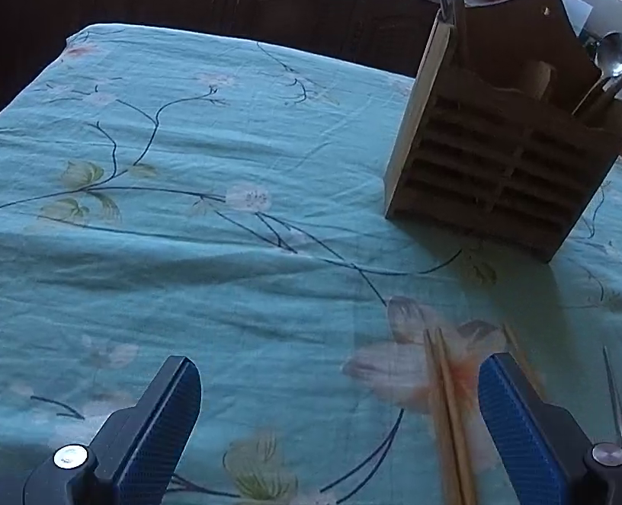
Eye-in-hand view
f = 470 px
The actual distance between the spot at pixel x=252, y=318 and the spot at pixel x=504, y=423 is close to 169 millimeters.
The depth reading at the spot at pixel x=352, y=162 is 393 millimeters.
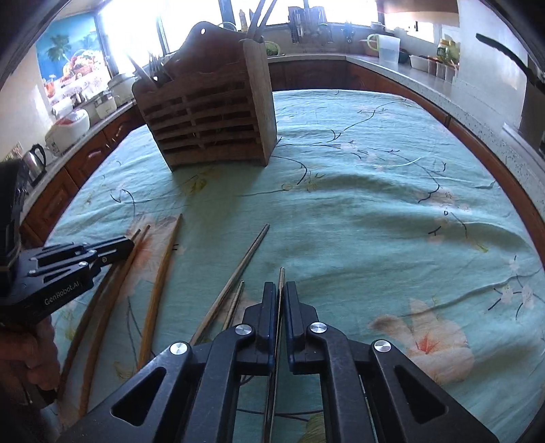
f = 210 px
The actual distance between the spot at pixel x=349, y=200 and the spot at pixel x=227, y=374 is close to 147 millimeters.
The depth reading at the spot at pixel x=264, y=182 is 186 millimeters.
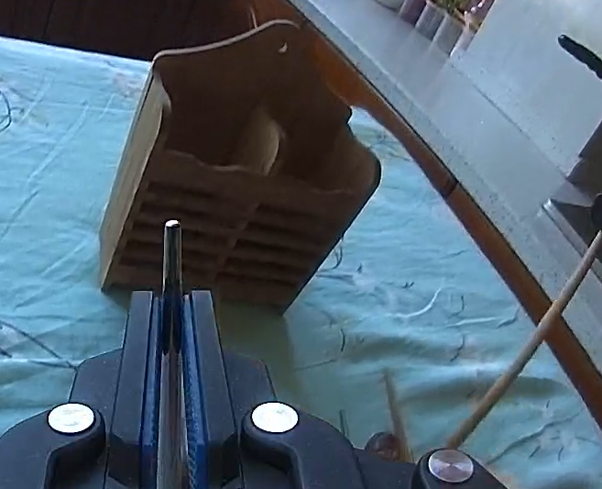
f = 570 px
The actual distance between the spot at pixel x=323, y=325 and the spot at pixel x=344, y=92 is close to 566 millimeters.
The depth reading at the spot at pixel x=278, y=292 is 434 millimeters.
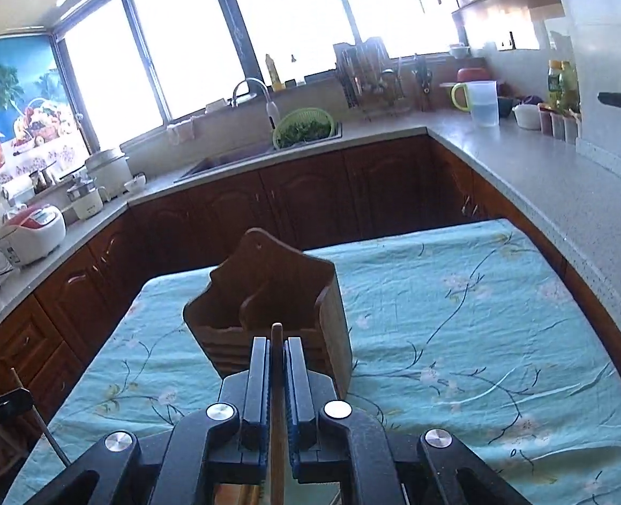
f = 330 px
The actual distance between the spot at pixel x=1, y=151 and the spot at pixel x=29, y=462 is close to 1751 millimeters.
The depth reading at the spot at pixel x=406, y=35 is 1596 millimeters.
